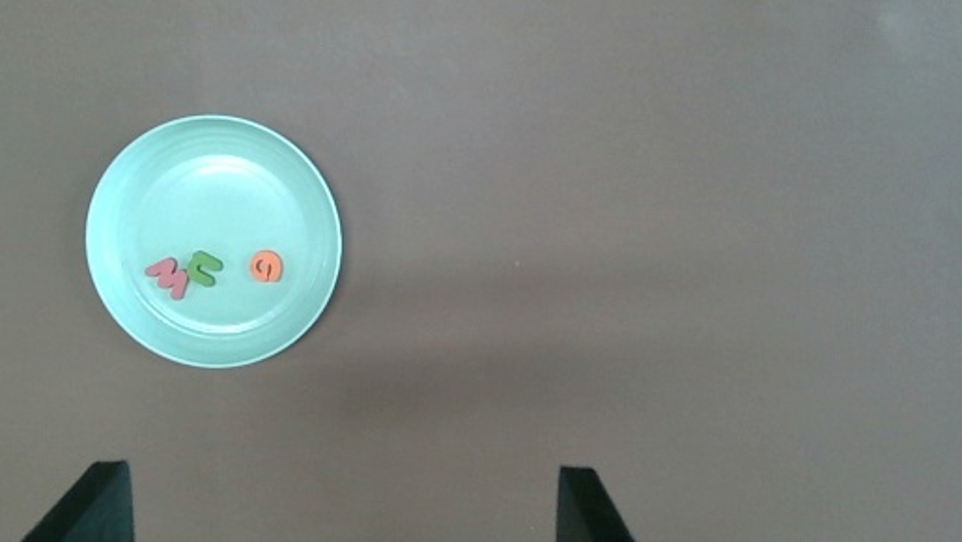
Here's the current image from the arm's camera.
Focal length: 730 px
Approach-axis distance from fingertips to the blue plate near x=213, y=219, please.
Approximately 42.2 centimeters.
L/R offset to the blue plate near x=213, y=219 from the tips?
Should be 13.4 centimeters to the left.
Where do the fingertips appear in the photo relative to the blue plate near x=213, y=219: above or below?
In the photo, the fingertips are below the blue plate near x=213, y=219.
